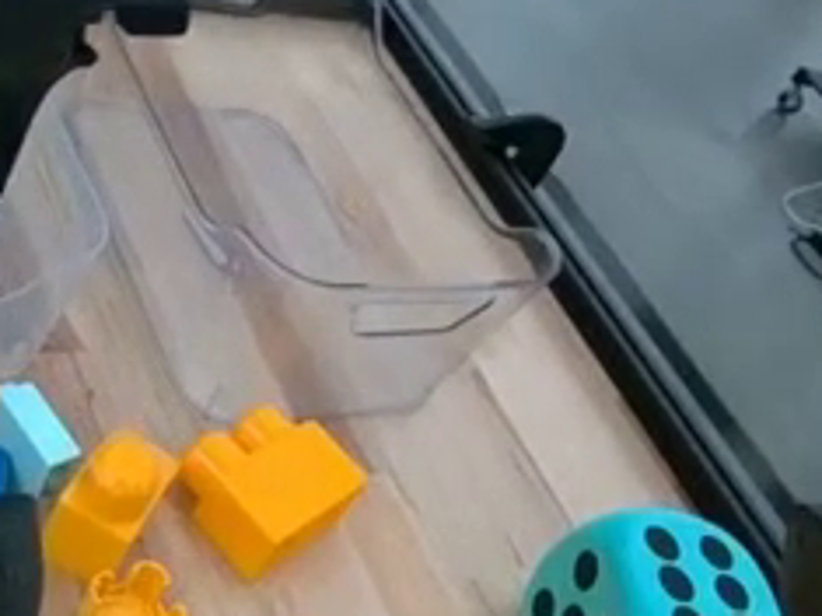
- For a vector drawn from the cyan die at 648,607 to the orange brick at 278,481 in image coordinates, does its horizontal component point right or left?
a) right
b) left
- b
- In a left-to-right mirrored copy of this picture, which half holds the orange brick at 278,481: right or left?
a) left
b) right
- b
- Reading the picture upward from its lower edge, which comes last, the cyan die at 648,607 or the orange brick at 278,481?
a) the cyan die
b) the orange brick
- b
